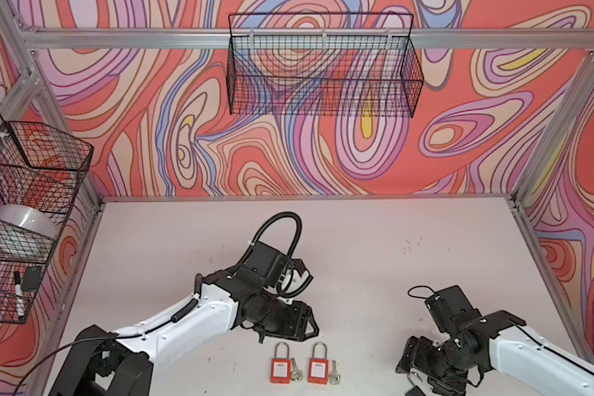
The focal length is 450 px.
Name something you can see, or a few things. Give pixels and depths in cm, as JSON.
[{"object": "white tape roll", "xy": [14, 230], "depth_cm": 70.4}]
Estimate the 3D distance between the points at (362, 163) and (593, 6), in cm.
58.1
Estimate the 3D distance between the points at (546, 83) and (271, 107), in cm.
64.3
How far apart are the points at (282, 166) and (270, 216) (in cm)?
49.6
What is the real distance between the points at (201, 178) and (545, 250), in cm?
94.5
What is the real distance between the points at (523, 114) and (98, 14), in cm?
99.5
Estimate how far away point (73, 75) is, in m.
0.989
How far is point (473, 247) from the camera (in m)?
1.135
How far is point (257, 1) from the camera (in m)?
0.901
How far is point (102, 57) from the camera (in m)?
0.969
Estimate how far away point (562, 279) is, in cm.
111.1
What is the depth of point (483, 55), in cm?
99.7
